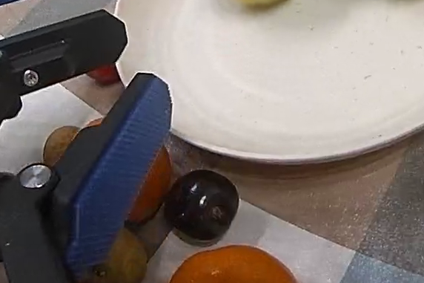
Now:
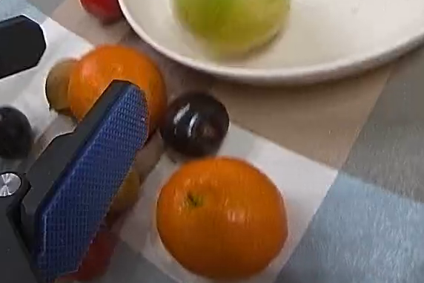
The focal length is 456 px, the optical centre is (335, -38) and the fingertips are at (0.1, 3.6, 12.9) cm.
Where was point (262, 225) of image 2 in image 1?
out of view
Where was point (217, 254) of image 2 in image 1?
out of view
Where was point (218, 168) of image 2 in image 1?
[228, 258]
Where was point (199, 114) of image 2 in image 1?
[207, 195]
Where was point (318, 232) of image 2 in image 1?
out of view
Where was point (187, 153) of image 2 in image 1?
[195, 235]
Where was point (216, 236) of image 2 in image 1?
out of view
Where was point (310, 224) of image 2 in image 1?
out of view
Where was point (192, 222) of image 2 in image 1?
out of view
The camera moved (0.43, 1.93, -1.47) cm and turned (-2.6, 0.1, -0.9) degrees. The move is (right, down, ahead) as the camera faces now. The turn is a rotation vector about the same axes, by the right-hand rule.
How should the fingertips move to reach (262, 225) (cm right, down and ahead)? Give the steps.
Match in image 1: out of view, so can't triangulate
Depth: about 12.4 cm
Right of the camera: about -2.3 cm
Down from the camera: about 8.2 cm
From the fingertips = (right, down, depth) - fingertips = (-2.3, 8.2, 12.4) - (0.1, 3.6, 12.9) = (-2.4, 4.6, -0.5) cm
Between the fingers? no
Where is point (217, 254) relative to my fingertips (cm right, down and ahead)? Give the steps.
Match in image 1: out of view, so can't triangulate
Depth: about 11.6 cm
Right of the camera: about -3.6 cm
Down from the camera: about 9.0 cm
From the fingertips = (right, down, depth) - fingertips = (-3.6, 9.0, 11.6) - (0.1, 3.6, 12.9) = (-3.7, 5.4, -1.3) cm
Between the fingers? no
